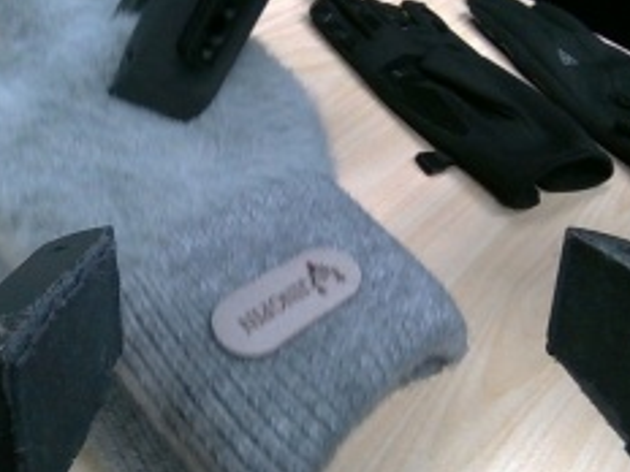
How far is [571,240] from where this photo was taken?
97mm

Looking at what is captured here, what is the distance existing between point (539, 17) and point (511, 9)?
2.0 cm

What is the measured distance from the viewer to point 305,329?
11.6cm

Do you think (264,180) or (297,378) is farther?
(264,180)

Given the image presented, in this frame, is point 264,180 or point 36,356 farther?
point 264,180

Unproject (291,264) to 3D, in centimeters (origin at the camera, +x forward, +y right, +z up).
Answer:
(12.8, -0.5, -0.6)

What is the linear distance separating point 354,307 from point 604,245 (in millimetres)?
49

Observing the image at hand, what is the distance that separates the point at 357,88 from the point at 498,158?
91 millimetres

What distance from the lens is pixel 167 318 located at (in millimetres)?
116

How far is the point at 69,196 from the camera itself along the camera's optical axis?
129 millimetres

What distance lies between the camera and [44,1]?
14.7 centimetres

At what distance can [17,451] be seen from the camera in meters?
0.063

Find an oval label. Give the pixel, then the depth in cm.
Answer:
(286, 299), 12.1 cm

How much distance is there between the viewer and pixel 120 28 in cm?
14.0

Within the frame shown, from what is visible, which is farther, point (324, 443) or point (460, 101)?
point (460, 101)

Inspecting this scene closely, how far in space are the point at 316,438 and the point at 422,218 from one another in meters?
0.188

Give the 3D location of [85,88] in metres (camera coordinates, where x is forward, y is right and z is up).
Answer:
(0.139, -0.055, 0.036)

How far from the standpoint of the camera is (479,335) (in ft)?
0.791
